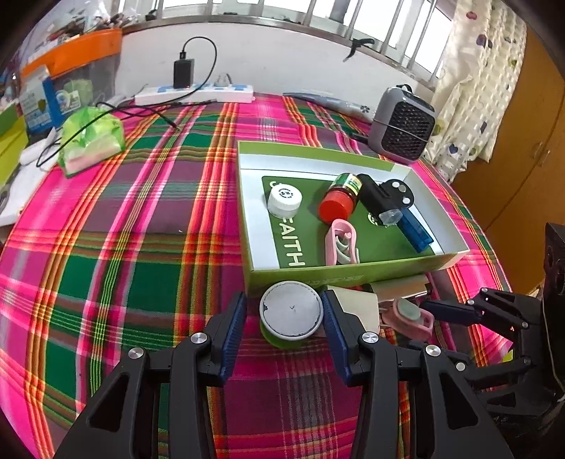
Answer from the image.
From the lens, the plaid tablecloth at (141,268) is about 5.3 inches away.
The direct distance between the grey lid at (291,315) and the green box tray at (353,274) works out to 2.1 inches.
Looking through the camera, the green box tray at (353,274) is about 5.4 inches away.
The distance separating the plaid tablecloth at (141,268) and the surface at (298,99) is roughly 20.3 inches.
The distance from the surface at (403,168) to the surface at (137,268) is 12.8 inches.
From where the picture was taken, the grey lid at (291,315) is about 4.3 inches away.
